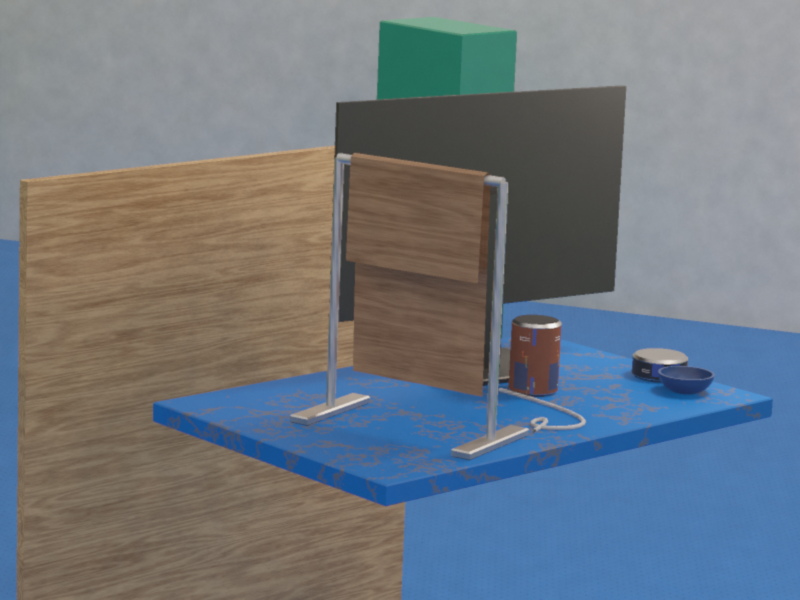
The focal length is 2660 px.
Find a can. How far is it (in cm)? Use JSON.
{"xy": [535, 355], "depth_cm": 392.4}
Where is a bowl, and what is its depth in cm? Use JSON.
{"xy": [686, 379], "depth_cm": 396.5}
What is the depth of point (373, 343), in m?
3.77
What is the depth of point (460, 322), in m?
3.68
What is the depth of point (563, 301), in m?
7.68
